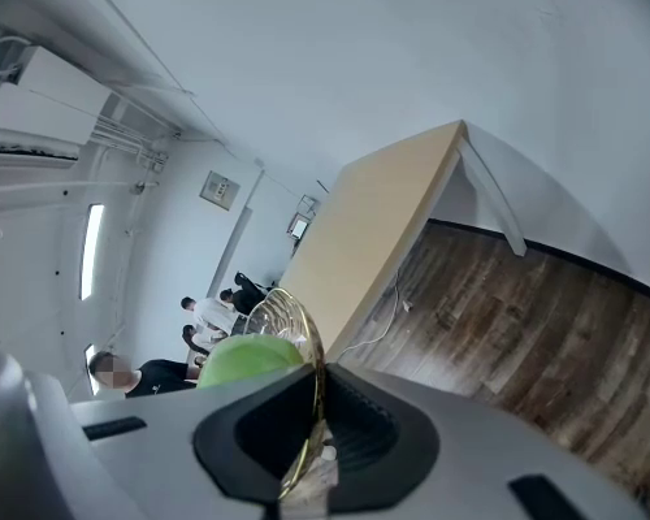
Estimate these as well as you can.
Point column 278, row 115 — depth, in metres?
1.038 metres
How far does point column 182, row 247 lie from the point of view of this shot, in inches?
115.6 inches
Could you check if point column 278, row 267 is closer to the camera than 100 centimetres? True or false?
false
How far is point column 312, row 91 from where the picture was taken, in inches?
27.1 inches
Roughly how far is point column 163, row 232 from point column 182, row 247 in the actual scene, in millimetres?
445 millimetres
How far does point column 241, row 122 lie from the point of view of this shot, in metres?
1.442 metres
